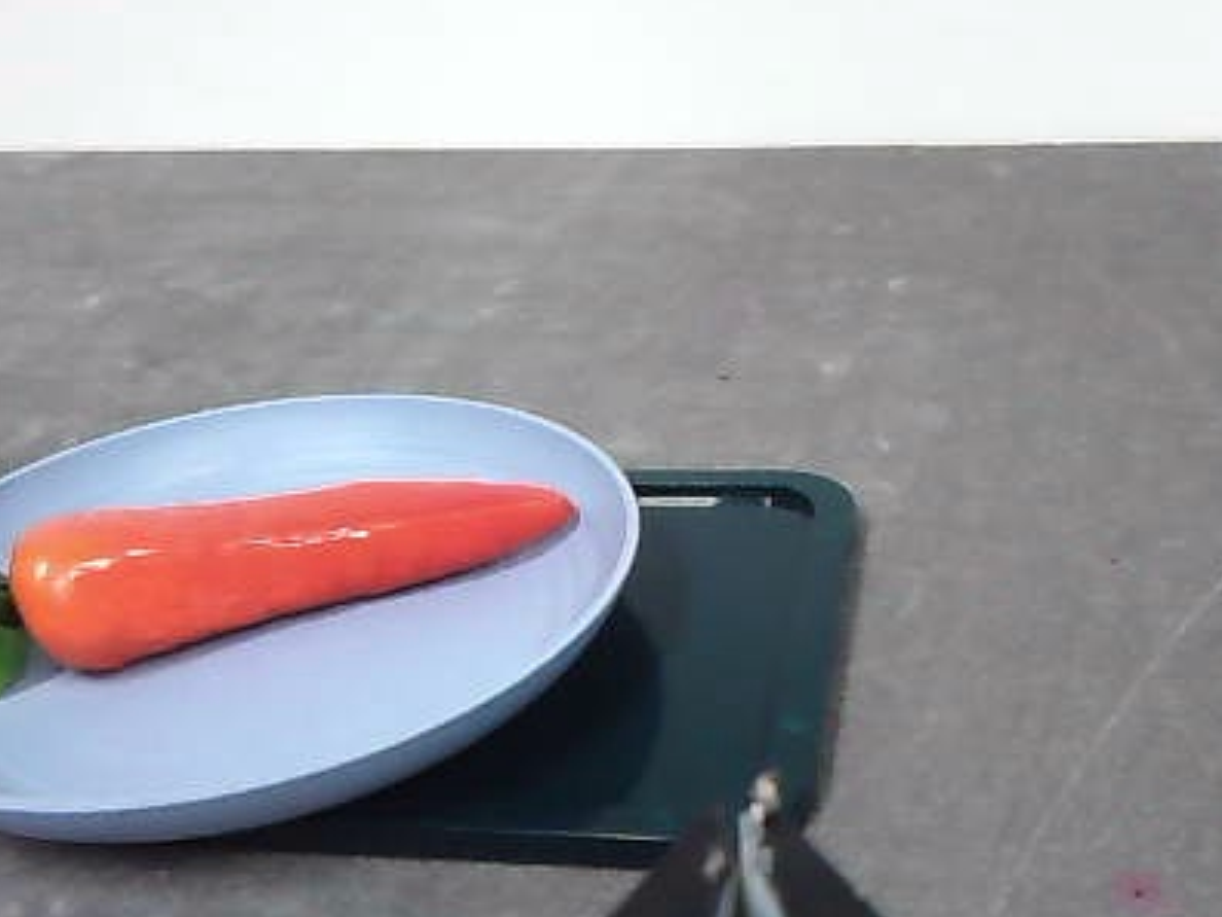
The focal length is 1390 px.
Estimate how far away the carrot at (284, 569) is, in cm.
34.1
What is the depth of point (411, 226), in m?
0.673
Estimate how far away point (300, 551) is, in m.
0.359
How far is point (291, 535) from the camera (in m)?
0.359
